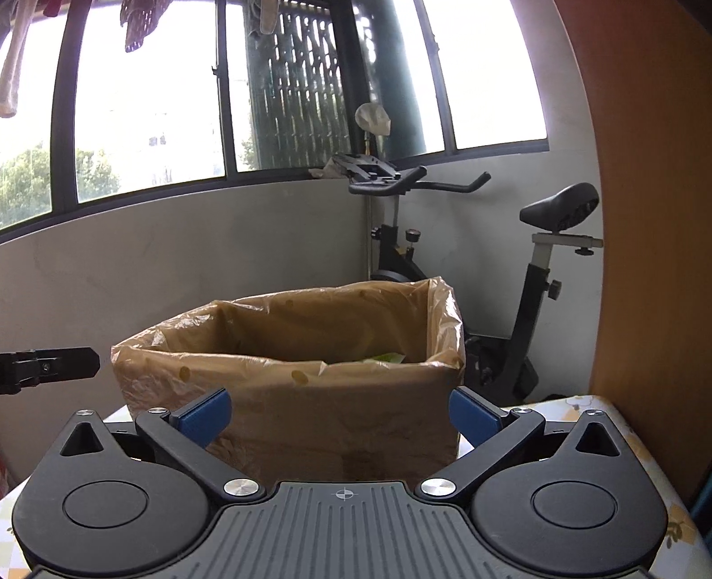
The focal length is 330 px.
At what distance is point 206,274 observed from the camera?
3.858 ft

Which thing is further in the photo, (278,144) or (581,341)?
(278,144)

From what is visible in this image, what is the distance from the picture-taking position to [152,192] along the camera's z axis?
113.7 cm

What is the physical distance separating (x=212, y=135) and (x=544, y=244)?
4.469 ft

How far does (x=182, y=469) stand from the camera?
0.191 ft

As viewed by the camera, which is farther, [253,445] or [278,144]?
[278,144]

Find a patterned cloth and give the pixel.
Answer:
[647, 451]

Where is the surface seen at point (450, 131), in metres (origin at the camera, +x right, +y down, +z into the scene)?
(0.434, -0.722, 1.373)

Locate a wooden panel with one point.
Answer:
(647,222)

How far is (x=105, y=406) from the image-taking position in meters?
0.914

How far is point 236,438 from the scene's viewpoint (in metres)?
0.209

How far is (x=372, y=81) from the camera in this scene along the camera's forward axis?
167.3cm

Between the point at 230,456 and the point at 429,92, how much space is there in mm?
1682

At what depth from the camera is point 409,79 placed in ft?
4.867

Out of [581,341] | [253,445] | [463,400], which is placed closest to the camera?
[463,400]

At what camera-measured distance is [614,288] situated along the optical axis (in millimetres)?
410

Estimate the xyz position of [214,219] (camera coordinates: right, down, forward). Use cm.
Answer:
(-53.4, -27.1, 118.2)

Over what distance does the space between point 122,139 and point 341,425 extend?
1.455 meters

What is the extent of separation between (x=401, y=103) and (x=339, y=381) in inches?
68.94
